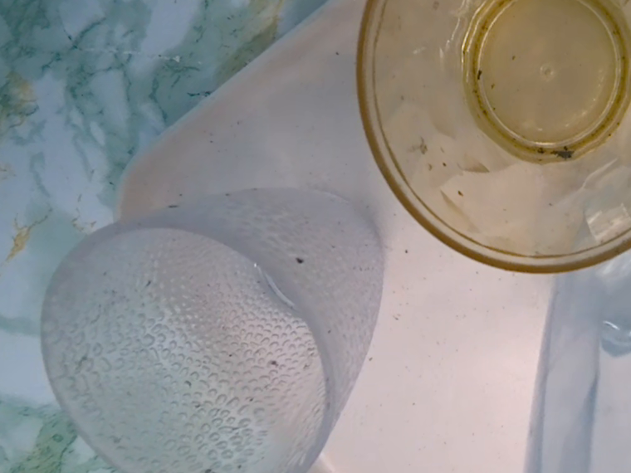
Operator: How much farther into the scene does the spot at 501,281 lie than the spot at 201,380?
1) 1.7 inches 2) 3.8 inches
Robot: 1
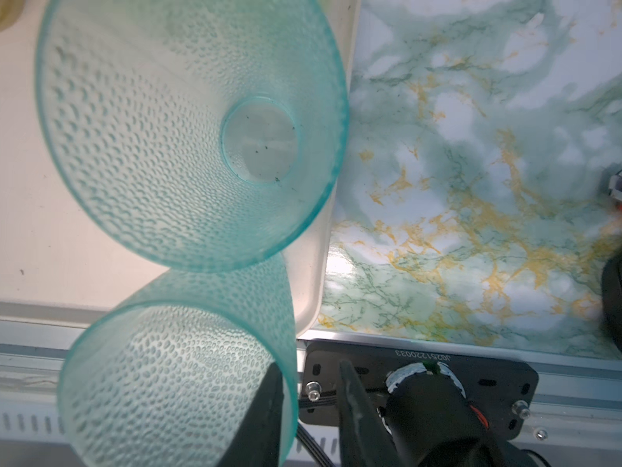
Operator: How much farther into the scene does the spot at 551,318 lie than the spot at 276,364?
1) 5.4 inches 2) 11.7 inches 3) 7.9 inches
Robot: 1
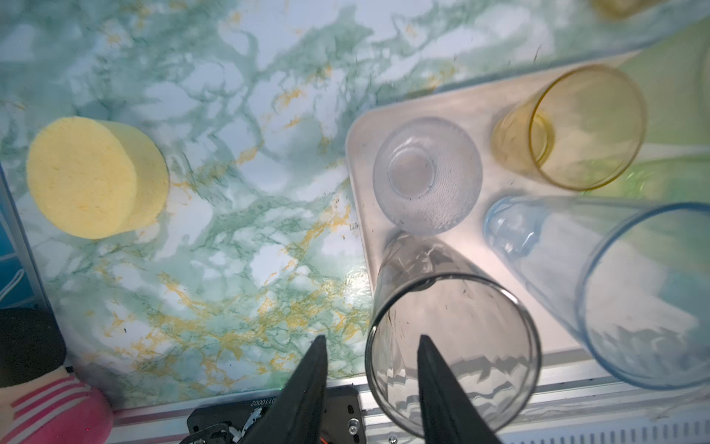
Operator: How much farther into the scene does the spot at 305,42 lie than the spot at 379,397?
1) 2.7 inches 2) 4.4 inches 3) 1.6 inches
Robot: 2
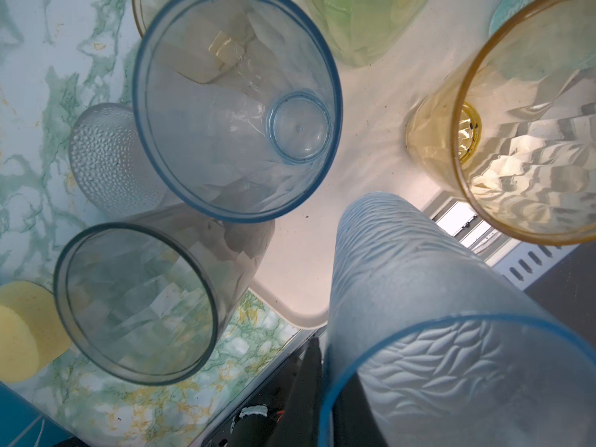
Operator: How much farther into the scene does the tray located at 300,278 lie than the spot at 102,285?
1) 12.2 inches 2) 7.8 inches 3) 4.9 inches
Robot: 3
